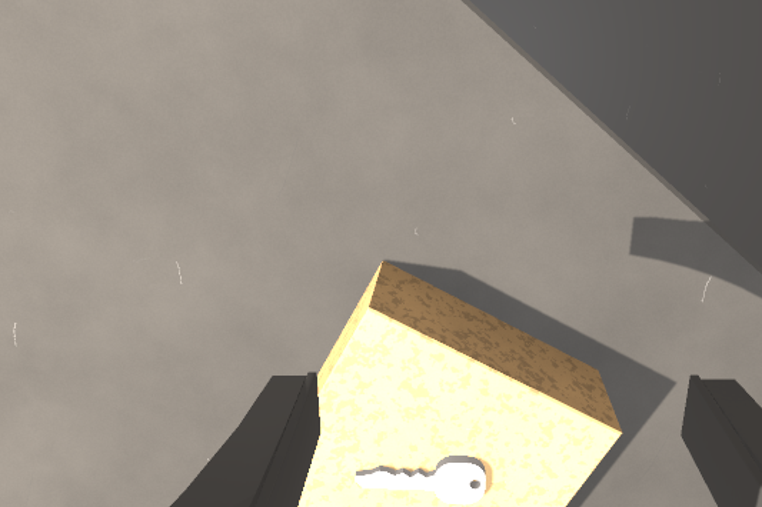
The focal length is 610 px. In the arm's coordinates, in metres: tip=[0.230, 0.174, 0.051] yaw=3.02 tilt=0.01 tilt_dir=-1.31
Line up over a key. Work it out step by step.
Key: pixel (439, 480)
Where the gripper would land: (480, 206)
Error right in the image: about -0.014 m
Error up in the image: about -0.090 m
Image right, in the arm's axes = (cos(yaw), sin(yaw)) = (cos(3.02), sin(3.02)) = (-0.993, 0.121)
Image up, in the arm's axes = (-sin(yaw), cos(yaw)) = (-0.121, -0.993)
Move = error right * image right + error up * image up = -0.014 * (-0.993, 0.121) + (-0.090) * (-0.121, -0.993) = (0.025, 0.088) m
New position = tip + move = (0.230, 0.174) + (0.025, 0.088) = (0.255, 0.262) m
Length of the move = sqrt(0.025^2 + 0.088^2) = 0.091 m
Lined up before the move (within 0.02 m)? 0.091 >= 0.02, so no
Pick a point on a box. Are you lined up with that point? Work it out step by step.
Box: pixel (438, 406)
Where the gripper would land: (480, 206)
Error right in the image: about -0.015 m
Error up in the image: about -0.061 m
Image right, in the arm's axes = (cos(yaw), sin(yaw)) = (cos(3.02), sin(3.02)) = (-0.993, 0.121)
Image up, in the arm's axes = (-sin(yaw), cos(yaw)) = (-0.121, -0.993)
Move = error right * image right + error up * image up = -0.015 * (-0.993, 0.121) + (-0.061) * (-0.121, -0.993) = (0.022, 0.059) m
New position = tip + move = (0.230, 0.174) + (0.022, 0.059) = (0.252, 0.233) m
Length of the move = sqrt(0.022^2 + 0.059^2) = 0.063 m
Lined up (within 0.02 m)? 0.063 >= 0.02, so no
